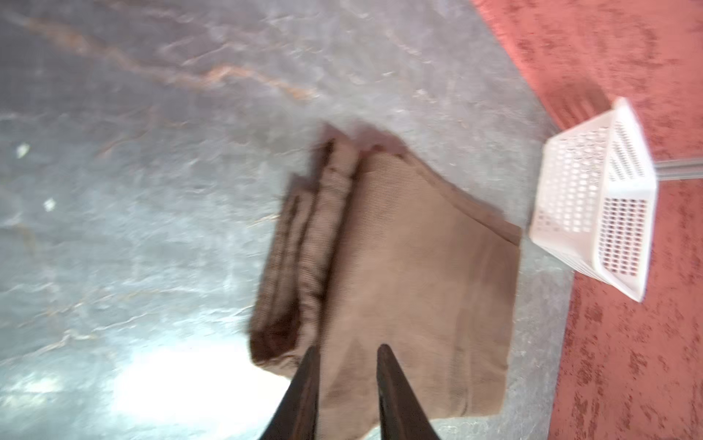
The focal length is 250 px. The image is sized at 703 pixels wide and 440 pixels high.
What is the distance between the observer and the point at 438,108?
317 mm

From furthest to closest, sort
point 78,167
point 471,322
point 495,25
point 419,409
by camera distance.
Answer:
point 495,25
point 471,322
point 78,167
point 419,409

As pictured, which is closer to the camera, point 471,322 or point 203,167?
point 203,167

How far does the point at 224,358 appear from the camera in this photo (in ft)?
0.63

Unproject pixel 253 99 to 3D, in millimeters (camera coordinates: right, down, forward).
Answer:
(-77, -89, 199)

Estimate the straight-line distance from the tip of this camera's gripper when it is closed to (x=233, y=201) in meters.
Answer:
0.15

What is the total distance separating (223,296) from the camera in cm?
19.1

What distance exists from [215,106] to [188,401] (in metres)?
0.20

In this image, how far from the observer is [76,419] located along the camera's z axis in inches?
5.92

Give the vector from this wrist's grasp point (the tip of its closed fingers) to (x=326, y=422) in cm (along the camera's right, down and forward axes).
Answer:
(-1.7, 10.1, 10.2)

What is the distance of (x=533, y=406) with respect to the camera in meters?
0.51

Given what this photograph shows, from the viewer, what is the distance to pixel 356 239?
214 millimetres

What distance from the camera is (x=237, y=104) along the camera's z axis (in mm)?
192

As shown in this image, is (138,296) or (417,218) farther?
(417,218)

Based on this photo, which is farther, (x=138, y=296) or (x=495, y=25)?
(x=495, y=25)

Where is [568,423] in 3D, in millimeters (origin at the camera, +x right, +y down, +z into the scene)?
(527, 460, 591)

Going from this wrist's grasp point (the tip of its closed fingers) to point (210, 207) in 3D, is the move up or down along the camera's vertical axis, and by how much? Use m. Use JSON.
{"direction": "up", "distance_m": 0.058}

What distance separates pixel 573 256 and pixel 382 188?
0.41 m

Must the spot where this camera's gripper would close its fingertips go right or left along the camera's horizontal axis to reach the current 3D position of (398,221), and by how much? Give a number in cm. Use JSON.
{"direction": "right", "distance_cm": 4.9}

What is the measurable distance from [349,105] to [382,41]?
0.08 metres

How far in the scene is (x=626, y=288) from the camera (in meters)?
0.46

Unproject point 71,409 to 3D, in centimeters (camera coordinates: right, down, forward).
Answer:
(-16.8, 10.8, 14.9)

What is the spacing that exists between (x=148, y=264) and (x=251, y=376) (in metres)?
0.11

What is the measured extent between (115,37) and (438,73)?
1.031ft

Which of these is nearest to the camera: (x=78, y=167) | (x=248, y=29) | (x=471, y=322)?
(x=78, y=167)

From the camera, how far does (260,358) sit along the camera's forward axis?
0.613 feet

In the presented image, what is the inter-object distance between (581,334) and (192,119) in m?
0.89
